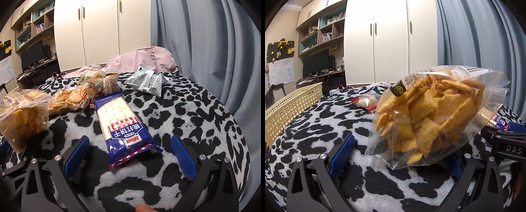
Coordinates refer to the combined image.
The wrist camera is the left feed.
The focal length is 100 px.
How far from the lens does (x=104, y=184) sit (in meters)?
0.073

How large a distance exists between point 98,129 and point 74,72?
1140 millimetres

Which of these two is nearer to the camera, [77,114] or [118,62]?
[77,114]

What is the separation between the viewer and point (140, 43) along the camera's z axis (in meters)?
1.044

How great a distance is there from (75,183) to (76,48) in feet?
4.614

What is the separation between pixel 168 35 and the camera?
2.612 ft

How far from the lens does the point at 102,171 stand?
0.086 meters

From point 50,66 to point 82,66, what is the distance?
2.043 ft

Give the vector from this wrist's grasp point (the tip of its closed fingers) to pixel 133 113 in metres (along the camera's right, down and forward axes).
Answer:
(0.003, -0.029, 0.001)

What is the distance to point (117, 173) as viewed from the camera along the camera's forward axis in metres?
0.084

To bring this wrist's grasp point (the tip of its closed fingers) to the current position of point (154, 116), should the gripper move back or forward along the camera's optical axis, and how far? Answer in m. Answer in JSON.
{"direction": "forward", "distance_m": 0.023}

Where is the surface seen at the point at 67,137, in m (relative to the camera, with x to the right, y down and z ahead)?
(-0.090, 0.042, 0.119)

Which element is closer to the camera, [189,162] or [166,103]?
[189,162]

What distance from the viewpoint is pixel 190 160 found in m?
0.063

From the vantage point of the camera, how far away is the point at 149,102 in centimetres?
18.3

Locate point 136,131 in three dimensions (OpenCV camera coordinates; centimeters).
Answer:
(0.6, 2.6, 10.6)

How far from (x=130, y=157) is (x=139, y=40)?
1.275m

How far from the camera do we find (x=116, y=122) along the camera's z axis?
0.388 feet

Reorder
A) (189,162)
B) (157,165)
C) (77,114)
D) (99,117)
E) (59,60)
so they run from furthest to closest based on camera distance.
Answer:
(59,60) → (77,114) → (99,117) → (157,165) → (189,162)

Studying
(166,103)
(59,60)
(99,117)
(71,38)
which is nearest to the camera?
(99,117)

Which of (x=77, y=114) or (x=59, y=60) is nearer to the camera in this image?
(x=77, y=114)

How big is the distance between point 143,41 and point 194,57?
33.27 inches

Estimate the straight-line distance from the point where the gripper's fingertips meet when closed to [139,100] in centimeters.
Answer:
8.1

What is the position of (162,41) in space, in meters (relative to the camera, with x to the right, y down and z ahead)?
(0.393, -0.799, 0.971)

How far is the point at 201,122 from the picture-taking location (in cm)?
13.2

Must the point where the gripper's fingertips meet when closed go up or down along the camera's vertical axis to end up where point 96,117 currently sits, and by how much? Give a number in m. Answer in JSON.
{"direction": "up", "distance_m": 0.021}

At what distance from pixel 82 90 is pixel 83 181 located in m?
0.153
